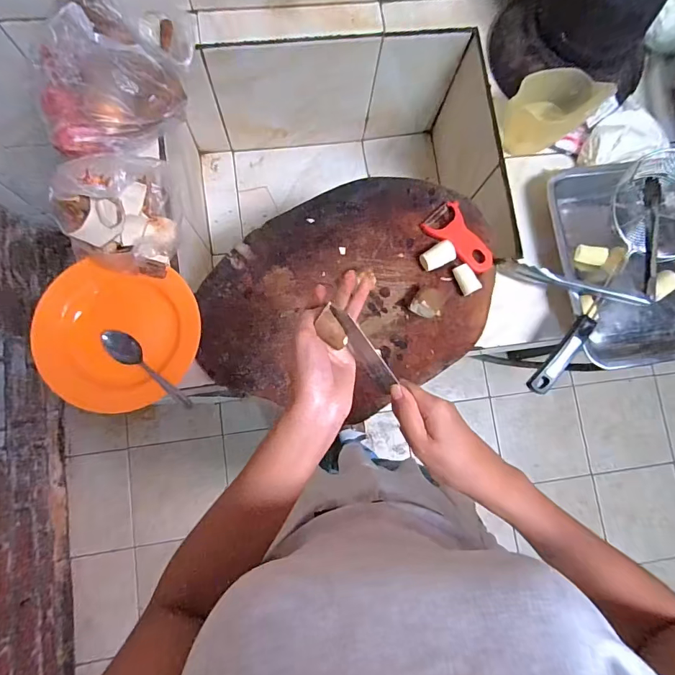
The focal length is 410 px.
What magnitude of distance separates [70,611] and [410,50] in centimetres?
159.7

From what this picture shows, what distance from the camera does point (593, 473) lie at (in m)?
1.349

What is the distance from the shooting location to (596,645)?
0.198 metres

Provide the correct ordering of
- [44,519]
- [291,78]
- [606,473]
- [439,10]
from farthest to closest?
1. [606,473]
2. [44,519]
3. [291,78]
4. [439,10]

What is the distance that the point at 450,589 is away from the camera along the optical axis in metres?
0.221

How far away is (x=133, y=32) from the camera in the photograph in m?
0.603

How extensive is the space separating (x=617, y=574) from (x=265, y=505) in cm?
29.8

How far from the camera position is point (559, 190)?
637 millimetres

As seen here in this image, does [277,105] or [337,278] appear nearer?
[337,278]

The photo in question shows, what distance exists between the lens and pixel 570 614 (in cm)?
20.7

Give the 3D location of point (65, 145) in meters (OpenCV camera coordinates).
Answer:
(-0.373, -0.262, 0.563)

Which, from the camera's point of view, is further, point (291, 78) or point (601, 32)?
point (291, 78)

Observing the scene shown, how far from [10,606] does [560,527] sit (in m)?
1.227

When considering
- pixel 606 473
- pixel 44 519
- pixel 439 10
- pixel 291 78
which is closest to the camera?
pixel 439 10

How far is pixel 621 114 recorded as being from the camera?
2.085 feet

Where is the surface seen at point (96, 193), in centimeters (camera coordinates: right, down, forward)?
(-28.8, -17.2, 49.2)

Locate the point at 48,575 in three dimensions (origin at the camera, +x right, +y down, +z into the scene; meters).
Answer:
(-0.774, 0.637, 1.103)

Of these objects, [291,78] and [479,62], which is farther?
[291,78]

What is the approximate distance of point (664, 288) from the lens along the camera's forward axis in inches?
24.21

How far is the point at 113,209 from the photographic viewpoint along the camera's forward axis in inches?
20.55

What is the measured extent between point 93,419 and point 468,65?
1346mm

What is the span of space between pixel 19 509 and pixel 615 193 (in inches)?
56.81

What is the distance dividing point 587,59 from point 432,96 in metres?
0.304
